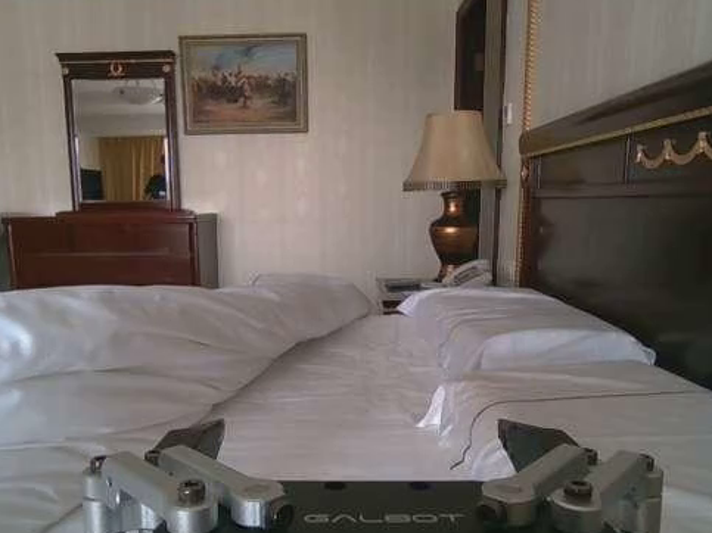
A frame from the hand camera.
**Question:** Where along the depth axis is the spot at pixel (541,355), counting from the camera in meters?
**Answer:** 1.19 m

**Question:** Tell me how far it is between the spot at pixel (451,249) and the spot at pixel (282,37). (in meters)
**Answer:** 1.99 m

**Question:** How far back from the lens is the spot at pixel (434,119) in meters?
**Answer:** 2.47 m

**Question:** How far is the spot at pixel (541,355) away from the spot at pixel (74,171) in meters?
**Answer:** 3.42 m

**Question:** Taking depth into account, what's the distance between the spot at pixel (18,180) and the spot at pixel (434,119) in meters?
**Answer:** 2.86 m

**Question:** Say the depth of the spot at pixel (74,171). (in meters)
**Answer:** 3.69 m

**Question:** Check if the spot at pixel (637,280) is closer to camera than the spot at pixel (282,37).
**Answer:** yes

